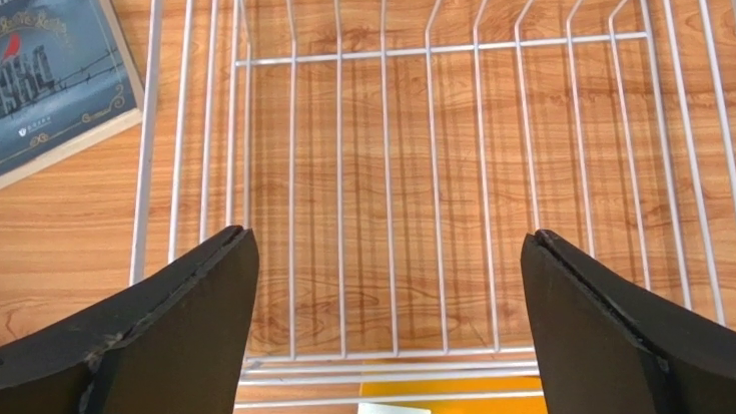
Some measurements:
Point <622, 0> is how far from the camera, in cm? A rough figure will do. about 42 cm
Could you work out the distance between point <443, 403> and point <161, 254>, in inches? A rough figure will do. about 8 in
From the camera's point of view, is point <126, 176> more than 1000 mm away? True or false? false
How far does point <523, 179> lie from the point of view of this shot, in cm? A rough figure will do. about 41 cm
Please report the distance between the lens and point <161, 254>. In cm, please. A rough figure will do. about 43 cm
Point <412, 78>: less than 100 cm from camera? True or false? true
